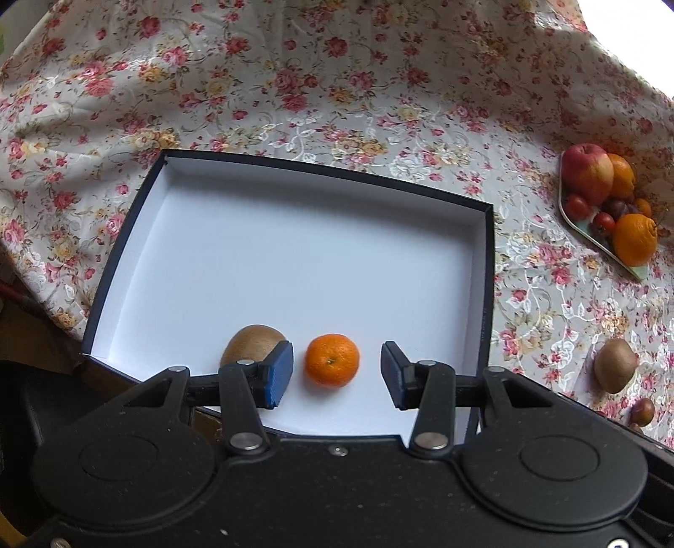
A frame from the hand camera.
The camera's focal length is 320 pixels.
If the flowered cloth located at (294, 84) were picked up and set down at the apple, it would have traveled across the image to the right.
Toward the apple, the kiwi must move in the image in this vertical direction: up.
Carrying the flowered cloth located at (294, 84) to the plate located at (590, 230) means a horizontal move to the right in the frame.
